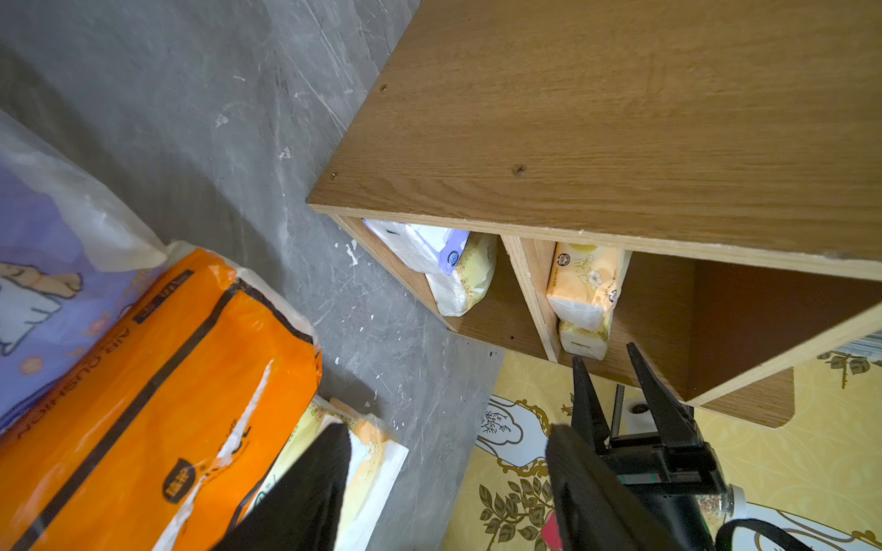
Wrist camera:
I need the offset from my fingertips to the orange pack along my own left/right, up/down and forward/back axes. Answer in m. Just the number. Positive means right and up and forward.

(-0.112, -0.022, +0.010)

